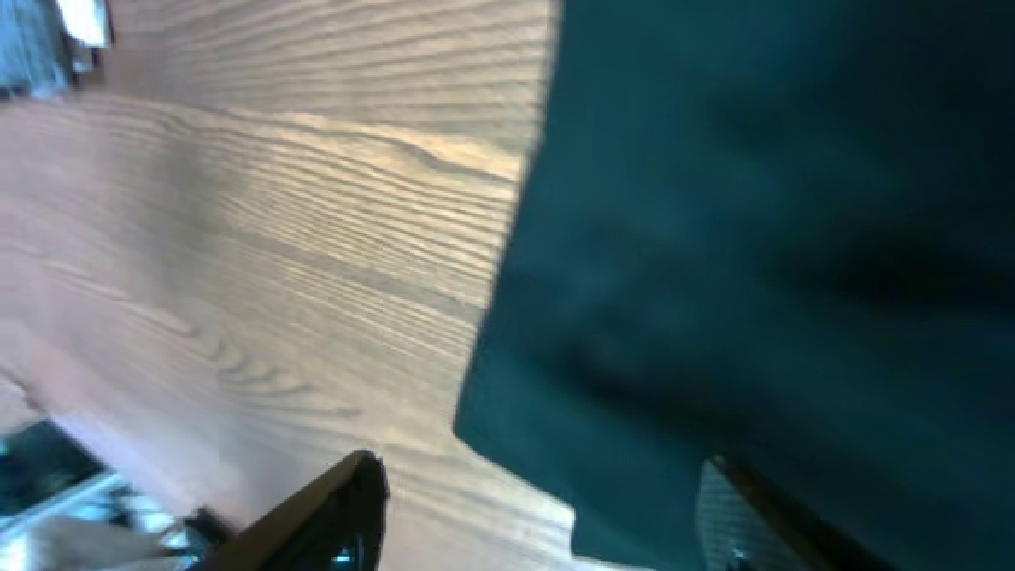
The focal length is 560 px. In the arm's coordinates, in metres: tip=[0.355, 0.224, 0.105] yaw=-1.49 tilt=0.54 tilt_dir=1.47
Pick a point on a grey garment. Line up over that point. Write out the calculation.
Grey garment: pixel (36, 74)
Going straight down, the gripper lands at: (715, 287)
Offset right in the image: about -0.418 m
Offset up in the image: about 0.070 m
Image right, in the arm's axes = (cos(yaw), sin(yaw)) = (cos(-1.49), sin(-1.49)) = (0.081, -0.997)
Image up, in the arm's axes = (-sin(yaw), cos(yaw)) = (0.997, 0.081)
Move = offset right * image right + offset up * image up = -0.418 * (0.081, -0.997) + 0.070 * (0.997, 0.081) = (0.036, 0.422) m
Target = tip + move = (0.355, 0.224) + (0.036, 0.422) = (0.391, 0.646) m
Distance to move = sqrt(0.036^2 + 0.422^2) = 0.424 m
Lined up to begin with (within 0.02 m)? 0.424 >= 0.02, so no
